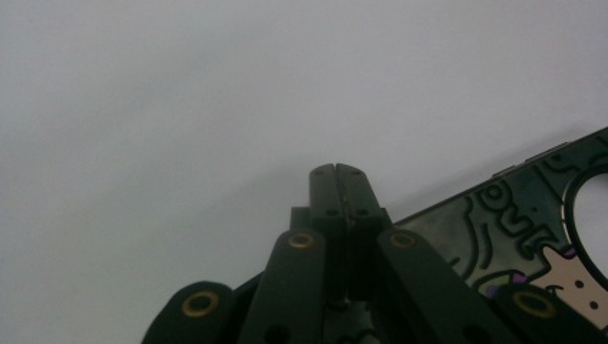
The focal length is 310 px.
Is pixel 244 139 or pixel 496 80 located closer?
pixel 244 139

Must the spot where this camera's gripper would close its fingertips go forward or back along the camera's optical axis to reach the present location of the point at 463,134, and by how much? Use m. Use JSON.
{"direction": "forward", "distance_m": 0.021}

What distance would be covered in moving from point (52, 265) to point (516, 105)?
19.6cm

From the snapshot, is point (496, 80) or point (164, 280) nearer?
point (164, 280)

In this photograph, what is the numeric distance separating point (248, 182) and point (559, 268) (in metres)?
0.102

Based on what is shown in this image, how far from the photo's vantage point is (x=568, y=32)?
0.164 metres

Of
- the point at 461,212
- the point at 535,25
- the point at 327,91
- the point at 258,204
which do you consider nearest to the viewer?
the point at 461,212

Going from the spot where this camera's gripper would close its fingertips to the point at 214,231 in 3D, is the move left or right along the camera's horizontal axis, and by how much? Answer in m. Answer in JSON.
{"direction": "left", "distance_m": 0.042}

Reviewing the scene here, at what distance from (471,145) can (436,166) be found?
0.020 meters

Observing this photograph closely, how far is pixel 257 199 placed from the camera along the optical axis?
11.6cm

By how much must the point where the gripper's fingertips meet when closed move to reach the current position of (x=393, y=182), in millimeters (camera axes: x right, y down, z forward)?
(26, -3, 10)

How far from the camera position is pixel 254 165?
0.121 metres

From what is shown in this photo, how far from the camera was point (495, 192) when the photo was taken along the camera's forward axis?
9.4cm

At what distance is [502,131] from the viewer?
0.137 meters

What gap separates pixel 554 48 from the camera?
159 mm

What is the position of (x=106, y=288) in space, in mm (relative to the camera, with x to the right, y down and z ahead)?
(-65, 38, 101)

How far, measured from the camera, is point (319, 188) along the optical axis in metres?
0.086

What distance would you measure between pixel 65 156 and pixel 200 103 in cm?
5.3

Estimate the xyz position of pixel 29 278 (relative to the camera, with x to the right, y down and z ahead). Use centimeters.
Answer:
(-8.9, 3.4, 10.0)

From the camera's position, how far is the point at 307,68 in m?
0.140

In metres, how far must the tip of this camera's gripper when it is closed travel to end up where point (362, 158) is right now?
0.023

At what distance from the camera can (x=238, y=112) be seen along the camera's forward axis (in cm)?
12.9

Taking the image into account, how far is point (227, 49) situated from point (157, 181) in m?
0.067

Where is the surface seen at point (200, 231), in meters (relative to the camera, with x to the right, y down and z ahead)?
(-0.037, 0.021, 0.110)

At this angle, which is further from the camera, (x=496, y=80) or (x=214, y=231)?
(x=496, y=80)

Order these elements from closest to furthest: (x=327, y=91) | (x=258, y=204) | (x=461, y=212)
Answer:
(x=461, y=212), (x=258, y=204), (x=327, y=91)

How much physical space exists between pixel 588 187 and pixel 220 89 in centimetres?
16.0
